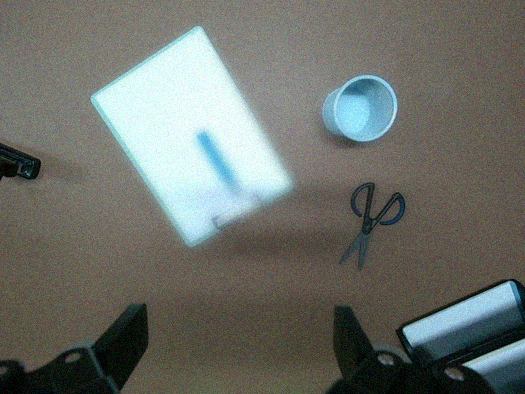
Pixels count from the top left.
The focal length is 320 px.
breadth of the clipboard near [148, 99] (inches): 8.8
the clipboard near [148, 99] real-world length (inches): 12.3
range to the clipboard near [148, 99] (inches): 20.9
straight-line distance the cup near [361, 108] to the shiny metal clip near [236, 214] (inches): 11.0
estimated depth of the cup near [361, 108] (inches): 20.8
